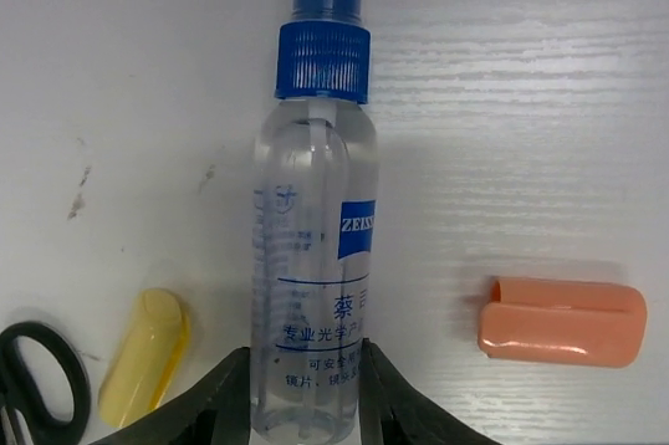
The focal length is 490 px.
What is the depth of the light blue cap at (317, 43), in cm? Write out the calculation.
Actual size ≈ 2.1 cm
Endpoints: (280, 41), (369, 47)
Apparent size = √((369 − 280)² + (47 − 41)²) = 89 px
Depth = focal length × actual size / apparent size = 490 × 2.1 / 89 = 11.6 cm
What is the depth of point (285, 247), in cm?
11.8
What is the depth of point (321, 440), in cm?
13.5
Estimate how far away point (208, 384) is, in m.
0.109
